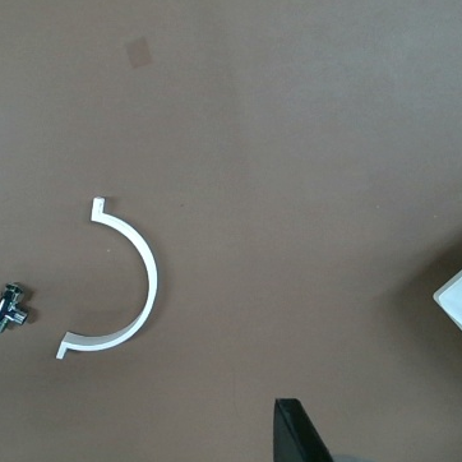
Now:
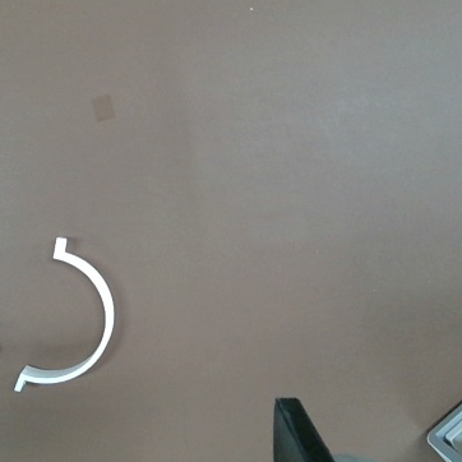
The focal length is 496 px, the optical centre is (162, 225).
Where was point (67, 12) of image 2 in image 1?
out of view
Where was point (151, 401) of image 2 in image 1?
[198, 367]
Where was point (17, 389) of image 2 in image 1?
[59, 357]
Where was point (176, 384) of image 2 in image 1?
[225, 349]
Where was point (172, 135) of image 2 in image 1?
[217, 81]
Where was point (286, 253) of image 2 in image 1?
[344, 208]
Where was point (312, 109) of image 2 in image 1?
[374, 45]
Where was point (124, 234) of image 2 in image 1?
[166, 192]
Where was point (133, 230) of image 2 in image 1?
[175, 187]
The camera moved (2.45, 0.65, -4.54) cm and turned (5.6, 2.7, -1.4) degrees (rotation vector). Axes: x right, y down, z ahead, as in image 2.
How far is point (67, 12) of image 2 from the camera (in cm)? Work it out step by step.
In image 1: out of view, so can't triangulate
Estimated depth ≈ 60.0 cm
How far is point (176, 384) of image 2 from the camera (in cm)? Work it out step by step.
In image 1: (225, 349)
Lens distortion: small
Without the rotation = (225, 349) rotated by (-5.6, -2.7, 1.4) degrees = (199, 403)
Parallax in x = 199 − 176 = 23 px
Pixels from centre = 199 − 162 = 37 px
Depth = (focal length × move right − pixels from centre × move ahead) ÷ parallax = (496 × 2.45 − 37 × (-4.54)) ÷ 23 = (1215.2 − (-167.98)) ÷ 23 = 1383.18 ÷ 23 = 60.1 cm
